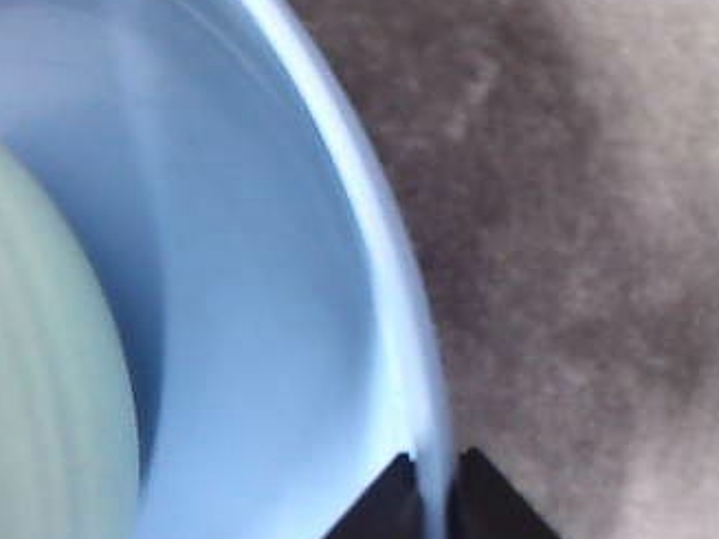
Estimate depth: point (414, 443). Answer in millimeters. The depth is 120 mm.
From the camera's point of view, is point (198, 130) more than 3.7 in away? yes
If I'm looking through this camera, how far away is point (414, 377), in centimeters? It's roughly 13.0 cm from the lens.
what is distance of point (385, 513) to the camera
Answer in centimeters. Approximately 10.4 cm.
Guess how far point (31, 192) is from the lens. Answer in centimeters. Roughly 16.2 cm.
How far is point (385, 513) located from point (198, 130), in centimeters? My estimate is 9.4 cm.
